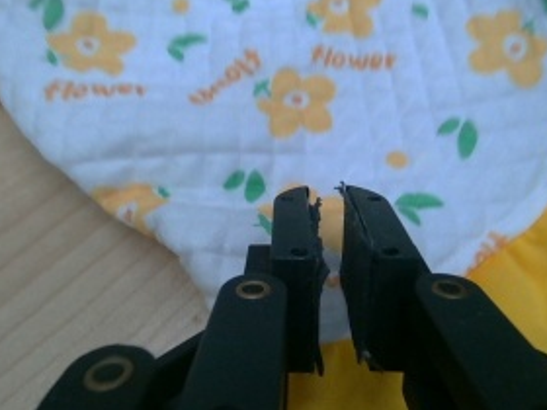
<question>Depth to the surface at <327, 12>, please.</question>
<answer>approx. 161 millimetres</answer>
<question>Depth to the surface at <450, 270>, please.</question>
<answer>approx. 115 millimetres</answer>
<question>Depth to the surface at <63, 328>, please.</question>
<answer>approx. 125 millimetres</answer>
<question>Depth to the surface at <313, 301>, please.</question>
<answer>approx. 78 millimetres</answer>
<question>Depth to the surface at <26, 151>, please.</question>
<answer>approx. 153 millimetres</answer>
